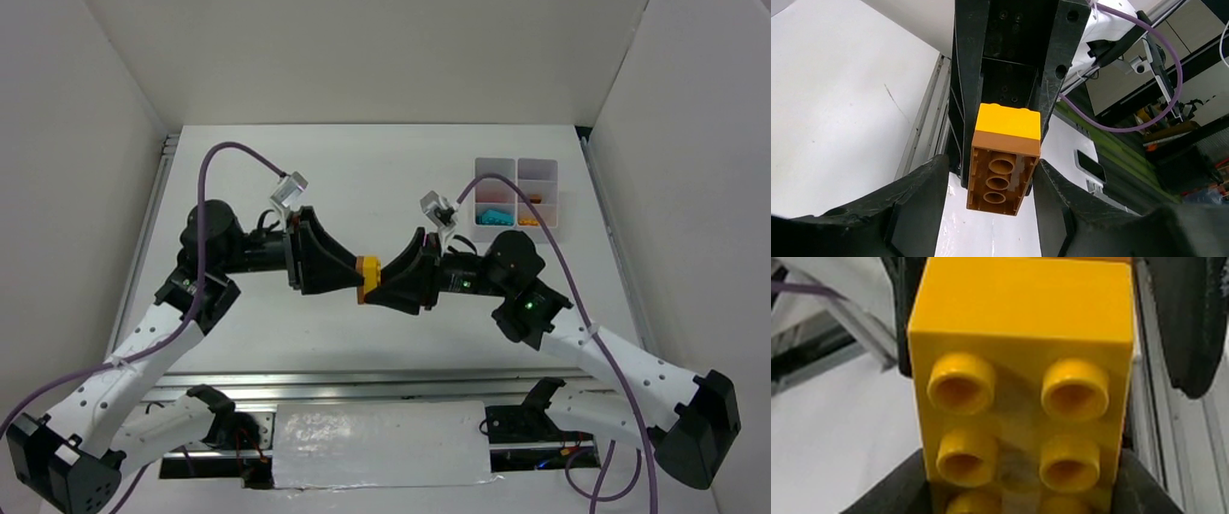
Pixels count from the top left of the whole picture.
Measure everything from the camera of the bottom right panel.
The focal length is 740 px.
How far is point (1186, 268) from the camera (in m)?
0.15
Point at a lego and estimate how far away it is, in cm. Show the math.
Location: (1021, 396)
Opposite edges: (915, 402), (1125, 415)
Apparent size = sqrt((1125 - 915)^2 + (415 - 402)^2) = 210 px
Physical size ≈ 3.2 cm
Depth = focal length * physical size / apparent size = 740 * 3.2 / 210 = 11.3 cm
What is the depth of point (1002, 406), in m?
0.11
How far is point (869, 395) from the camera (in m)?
0.84
